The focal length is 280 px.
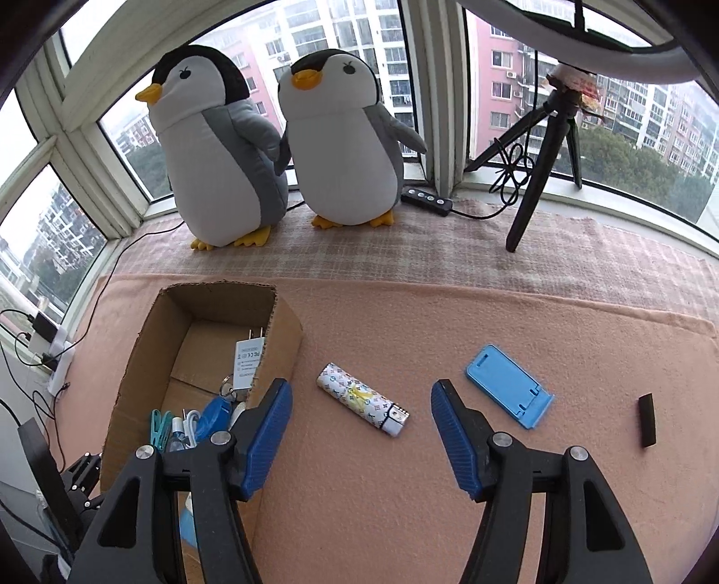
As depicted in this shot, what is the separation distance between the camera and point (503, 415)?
193 mm

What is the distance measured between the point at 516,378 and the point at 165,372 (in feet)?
1.176

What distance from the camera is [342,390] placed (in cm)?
22.0

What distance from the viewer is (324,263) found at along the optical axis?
0.312m

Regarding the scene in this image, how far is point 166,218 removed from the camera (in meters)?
0.480

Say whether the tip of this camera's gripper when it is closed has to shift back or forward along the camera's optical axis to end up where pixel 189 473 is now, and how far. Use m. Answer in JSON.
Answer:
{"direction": "back", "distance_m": 0.070}

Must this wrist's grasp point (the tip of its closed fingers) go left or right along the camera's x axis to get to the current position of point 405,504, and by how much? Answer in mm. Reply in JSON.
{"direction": "right", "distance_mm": 33}

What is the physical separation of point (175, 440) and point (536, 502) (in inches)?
12.90

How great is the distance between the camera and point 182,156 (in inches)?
9.70

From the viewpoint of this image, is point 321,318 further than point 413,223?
No

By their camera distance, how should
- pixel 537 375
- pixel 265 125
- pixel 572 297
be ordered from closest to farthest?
pixel 537 375
pixel 572 297
pixel 265 125

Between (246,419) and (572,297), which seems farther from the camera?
(572,297)

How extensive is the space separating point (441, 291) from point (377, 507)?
20.1cm

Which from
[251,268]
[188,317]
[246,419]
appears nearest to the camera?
[246,419]

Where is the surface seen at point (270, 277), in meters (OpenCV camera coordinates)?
(-0.108, -0.040, 0.317)

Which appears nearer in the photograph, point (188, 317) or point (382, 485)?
point (382, 485)

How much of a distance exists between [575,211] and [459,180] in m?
0.182

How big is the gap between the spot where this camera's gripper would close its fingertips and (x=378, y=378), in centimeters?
10.4

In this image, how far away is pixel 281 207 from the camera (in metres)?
0.339

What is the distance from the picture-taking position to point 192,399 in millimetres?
243

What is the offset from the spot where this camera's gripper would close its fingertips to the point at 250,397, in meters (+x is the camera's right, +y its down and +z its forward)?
(-0.075, 0.021, 0.040)

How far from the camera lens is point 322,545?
161mm

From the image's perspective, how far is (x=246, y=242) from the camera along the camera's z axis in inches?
13.85

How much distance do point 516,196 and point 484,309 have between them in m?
0.134

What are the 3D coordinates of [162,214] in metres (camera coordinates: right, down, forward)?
(-0.455, -0.222, 0.487)

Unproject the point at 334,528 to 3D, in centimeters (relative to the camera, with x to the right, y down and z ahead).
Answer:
(-2.1, 17.1, 16.9)

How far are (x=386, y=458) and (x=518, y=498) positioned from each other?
0.162 m
